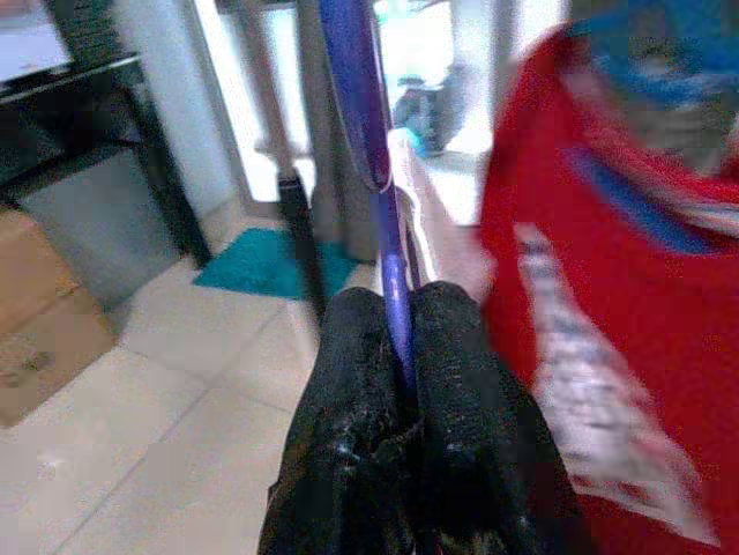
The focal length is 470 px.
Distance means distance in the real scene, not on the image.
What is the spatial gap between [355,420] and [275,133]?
1.020 ft

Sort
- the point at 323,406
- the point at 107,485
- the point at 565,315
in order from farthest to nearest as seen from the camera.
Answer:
the point at 107,485 → the point at 565,315 → the point at 323,406

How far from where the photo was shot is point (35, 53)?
3.392 ft

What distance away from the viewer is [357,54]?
0.244 feet

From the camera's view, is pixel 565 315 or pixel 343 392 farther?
pixel 565 315

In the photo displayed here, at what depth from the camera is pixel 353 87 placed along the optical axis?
7.7cm

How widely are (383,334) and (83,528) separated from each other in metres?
1.190

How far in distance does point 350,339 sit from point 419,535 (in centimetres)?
2.9

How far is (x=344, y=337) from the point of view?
0.074 meters

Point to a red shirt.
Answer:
(601,324)

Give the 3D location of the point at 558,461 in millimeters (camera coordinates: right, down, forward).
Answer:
(24, 25, 60)

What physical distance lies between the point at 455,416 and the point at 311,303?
369mm

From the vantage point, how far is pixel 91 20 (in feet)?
3.693

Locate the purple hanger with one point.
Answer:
(372,174)

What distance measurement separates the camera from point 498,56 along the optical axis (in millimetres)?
1089

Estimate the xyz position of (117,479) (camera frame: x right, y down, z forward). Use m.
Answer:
(-0.572, 0.467, 1.047)

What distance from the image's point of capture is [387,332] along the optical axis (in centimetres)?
7.4

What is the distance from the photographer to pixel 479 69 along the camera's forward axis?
1.149m

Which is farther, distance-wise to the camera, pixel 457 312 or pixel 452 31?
pixel 452 31
